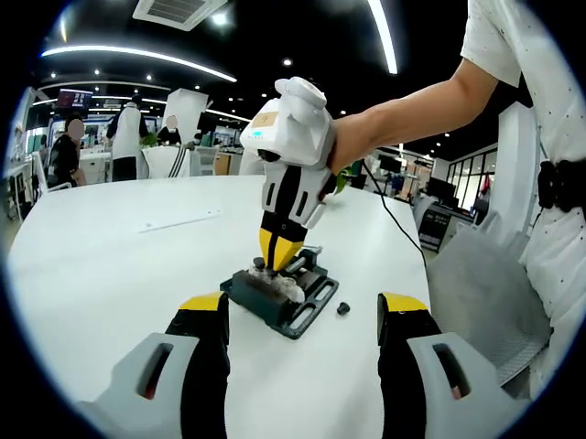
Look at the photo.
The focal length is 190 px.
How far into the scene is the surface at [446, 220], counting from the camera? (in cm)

245.3 cm

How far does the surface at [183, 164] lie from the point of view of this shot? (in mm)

1020 mm

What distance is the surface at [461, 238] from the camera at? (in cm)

35.6 cm

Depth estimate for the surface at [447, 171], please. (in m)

5.260 m

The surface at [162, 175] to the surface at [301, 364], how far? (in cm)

114.0 cm

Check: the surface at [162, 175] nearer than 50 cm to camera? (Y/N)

N

